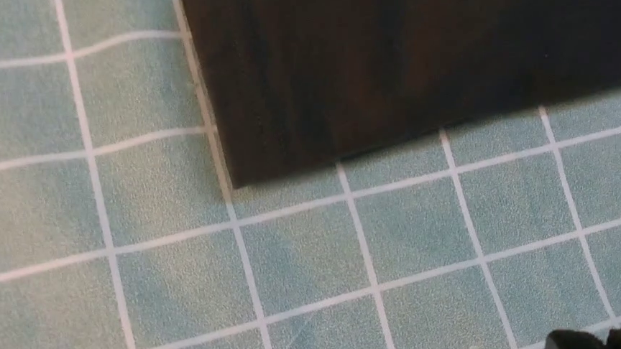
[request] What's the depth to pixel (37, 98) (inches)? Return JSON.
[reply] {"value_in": 10.2}
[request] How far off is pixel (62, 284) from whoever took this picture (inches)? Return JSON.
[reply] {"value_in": 9.6}
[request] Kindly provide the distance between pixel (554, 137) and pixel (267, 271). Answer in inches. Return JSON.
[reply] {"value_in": 5.5}
